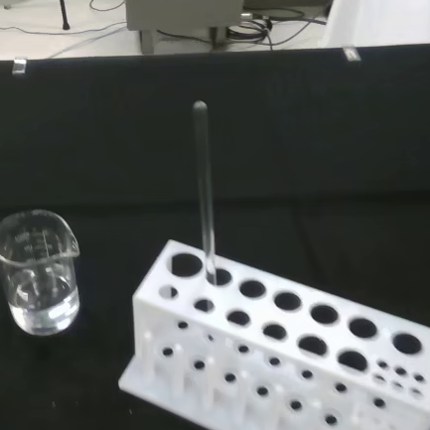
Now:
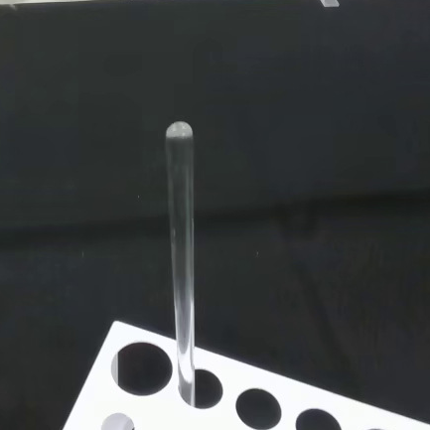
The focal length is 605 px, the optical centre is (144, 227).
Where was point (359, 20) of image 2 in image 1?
[377, 71]
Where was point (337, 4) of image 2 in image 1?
[359, 59]
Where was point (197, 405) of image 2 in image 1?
[216, 286]
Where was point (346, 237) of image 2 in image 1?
[341, 220]
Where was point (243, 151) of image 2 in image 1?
[273, 161]
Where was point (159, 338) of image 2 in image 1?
[196, 251]
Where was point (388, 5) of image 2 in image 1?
[403, 60]
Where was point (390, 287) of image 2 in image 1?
[369, 253]
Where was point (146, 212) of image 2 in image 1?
[198, 197]
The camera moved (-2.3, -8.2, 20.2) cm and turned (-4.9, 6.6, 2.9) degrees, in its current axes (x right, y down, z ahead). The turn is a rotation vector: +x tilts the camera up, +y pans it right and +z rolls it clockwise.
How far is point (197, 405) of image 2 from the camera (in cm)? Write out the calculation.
Same point in image 1: (216, 286)
Lens distortion: small
Without the rotation = (216, 286) rotated by (4.9, -6.6, -2.9) degrees = (147, 232)
Parallax in y = 232 - 405 = -173 px
Pixels from centre = 232 - 227 = 5 px
Depth = (focal length * move down - pixels from centre * move ahead) / parallax = (605 * (-8.2) - 5 * 20.2) / (-173) = (-4961 - 101) / (-173) = -5062 / (-173) = 29.3 cm
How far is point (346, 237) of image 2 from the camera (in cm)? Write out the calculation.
Same point in image 1: (341, 220)
Lens distortion: small
Without the rotation = (341, 220) rotated by (4.9, -6.6, -2.9) degrees = (265, 161)
Parallax in x = 265 - 346 = -81 px
Pixels from centre = 265 - 144 = 121 px
Depth = (focal length * move right - pixels from centre * move ahead) / parallax = (605 * (-2.3) - 121 * 20.2) / (-81) = (-1391.5 - 2444.2) / (-81) = -3835.7 / (-81) = 47.4 cm
